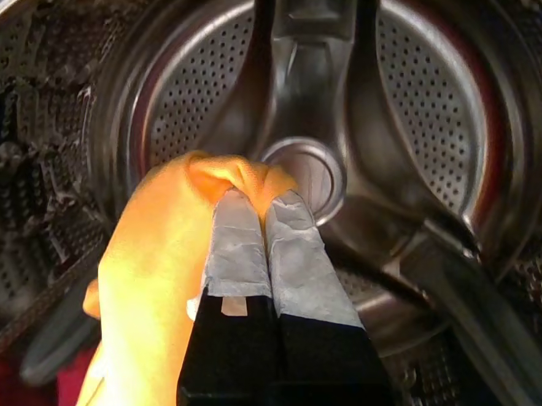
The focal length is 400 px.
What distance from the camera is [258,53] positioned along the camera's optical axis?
1.664 ft

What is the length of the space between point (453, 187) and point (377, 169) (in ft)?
0.313

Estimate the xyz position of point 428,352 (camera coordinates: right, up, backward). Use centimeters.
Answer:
(19.4, -18.8, -51.8)

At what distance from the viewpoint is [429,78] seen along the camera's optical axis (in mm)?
500

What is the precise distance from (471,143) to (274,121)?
0.239 metres

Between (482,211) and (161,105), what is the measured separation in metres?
0.433

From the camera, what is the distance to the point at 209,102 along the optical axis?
21.26 inches

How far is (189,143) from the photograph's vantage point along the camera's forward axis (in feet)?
1.830

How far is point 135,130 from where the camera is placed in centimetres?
53.3

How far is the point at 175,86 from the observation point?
20.80 inches

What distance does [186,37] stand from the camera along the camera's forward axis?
0.501 m

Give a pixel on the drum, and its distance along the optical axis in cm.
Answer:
(421,138), 52.9 cm

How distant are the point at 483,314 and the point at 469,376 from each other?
6.7 cm

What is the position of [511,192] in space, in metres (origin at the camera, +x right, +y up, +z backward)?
(0.274, 0.011, -0.492)

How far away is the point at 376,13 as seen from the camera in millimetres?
482
